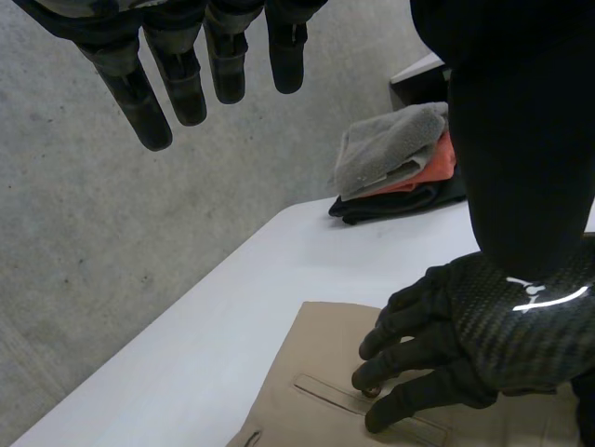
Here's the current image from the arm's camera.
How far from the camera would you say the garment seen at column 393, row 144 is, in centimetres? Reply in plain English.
Measured from the camera, the garment seen at column 393, row 144 is 56.7 centimetres away.
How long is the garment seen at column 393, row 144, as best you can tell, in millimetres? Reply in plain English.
The real-world length of the garment seen at column 393, row 144 comes to approximately 189 millimetres.
